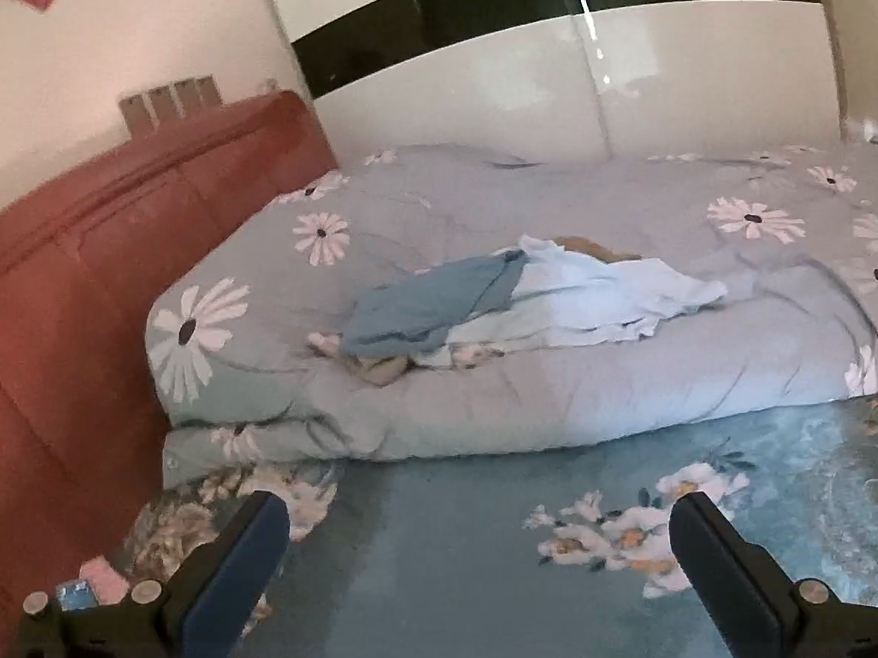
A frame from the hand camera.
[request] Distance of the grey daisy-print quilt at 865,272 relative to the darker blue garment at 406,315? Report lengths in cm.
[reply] about 68.8 cm
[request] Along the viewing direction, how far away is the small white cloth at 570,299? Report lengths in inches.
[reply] about 24.6 in
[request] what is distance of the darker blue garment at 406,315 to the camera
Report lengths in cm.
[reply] about 62.2 cm
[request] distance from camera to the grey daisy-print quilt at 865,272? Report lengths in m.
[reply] about 0.483 m
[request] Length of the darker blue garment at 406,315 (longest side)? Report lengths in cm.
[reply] about 26.2 cm
